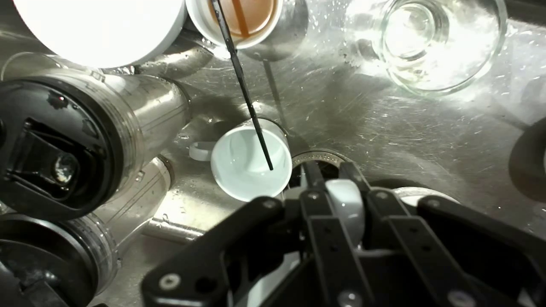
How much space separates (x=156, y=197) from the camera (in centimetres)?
36.8

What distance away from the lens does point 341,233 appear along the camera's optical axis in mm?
94

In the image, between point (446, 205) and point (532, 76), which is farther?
point (532, 76)

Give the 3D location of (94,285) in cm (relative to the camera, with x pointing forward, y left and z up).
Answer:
(24.1, 13.9, -10.1)

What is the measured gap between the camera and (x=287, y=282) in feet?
0.28

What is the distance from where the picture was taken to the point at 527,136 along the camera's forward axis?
0.36 meters

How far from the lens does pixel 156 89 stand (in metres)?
0.30

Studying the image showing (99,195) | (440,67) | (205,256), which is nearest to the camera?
(205,256)

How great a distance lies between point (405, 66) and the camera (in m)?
0.32

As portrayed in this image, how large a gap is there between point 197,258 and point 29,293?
233 millimetres

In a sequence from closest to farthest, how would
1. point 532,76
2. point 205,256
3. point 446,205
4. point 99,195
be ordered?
point 205,256, point 446,205, point 99,195, point 532,76

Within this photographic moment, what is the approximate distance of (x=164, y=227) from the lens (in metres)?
0.44

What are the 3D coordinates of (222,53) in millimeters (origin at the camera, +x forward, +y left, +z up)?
(365, 61, 117)

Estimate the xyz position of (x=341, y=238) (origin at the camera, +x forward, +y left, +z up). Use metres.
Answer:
(0.091, -0.019, -0.025)

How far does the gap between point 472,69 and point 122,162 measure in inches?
10.42

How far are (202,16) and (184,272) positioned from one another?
10.62 inches

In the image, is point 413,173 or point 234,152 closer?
point 234,152

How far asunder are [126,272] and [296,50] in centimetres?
39.3

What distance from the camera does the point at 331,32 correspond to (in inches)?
13.55

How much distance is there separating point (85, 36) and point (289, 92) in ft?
0.70

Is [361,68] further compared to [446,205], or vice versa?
[361,68]

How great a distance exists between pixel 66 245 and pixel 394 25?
0.35 meters

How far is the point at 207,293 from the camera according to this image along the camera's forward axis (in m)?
0.08
